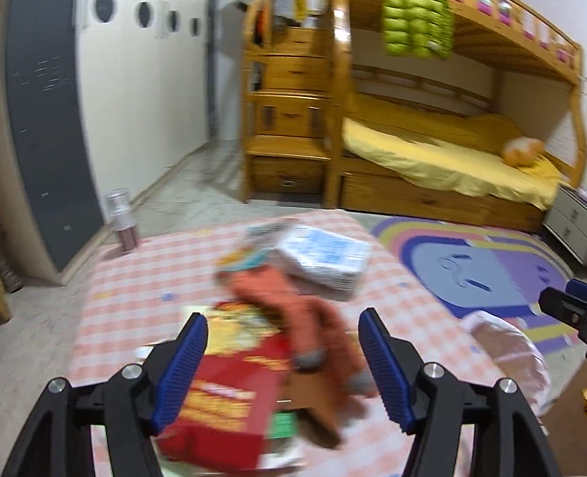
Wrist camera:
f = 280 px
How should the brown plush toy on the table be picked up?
Grip its soft body gently and lift slowly so the things around it aren't dragged along.
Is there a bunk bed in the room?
Yes, at the back.
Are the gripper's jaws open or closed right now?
They're open.
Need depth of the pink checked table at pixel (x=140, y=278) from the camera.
12.7 inches.
